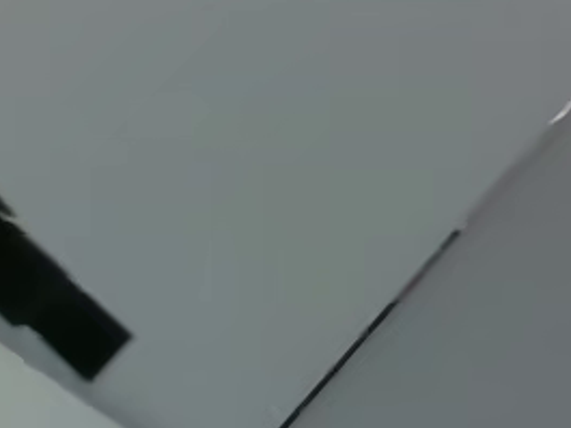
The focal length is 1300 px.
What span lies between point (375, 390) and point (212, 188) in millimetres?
171

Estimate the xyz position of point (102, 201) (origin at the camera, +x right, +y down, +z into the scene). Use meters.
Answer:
(-0.116, -0.008, 0.819)

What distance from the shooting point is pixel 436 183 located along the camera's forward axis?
88.2 cm

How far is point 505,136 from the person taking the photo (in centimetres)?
88.6

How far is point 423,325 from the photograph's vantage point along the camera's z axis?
863 mm

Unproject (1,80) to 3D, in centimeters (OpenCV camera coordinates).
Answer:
(-17.0, -8.0, 77.8)

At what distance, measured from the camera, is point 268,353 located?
88.3 centimetres

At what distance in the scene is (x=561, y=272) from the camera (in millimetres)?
795

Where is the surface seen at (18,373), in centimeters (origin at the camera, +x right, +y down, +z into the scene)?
(-16.3, 9.7, 78.3)

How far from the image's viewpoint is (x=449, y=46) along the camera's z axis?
856 millimetres

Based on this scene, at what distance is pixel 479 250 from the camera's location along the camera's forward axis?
2.850ft

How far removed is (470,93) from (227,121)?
0.165m

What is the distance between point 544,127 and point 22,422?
0.405 meters

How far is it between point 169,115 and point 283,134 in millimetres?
77

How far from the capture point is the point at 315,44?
2.720 ft

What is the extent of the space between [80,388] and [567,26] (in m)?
0.398

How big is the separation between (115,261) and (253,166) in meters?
0.108

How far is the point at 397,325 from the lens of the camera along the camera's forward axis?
0.884 meters
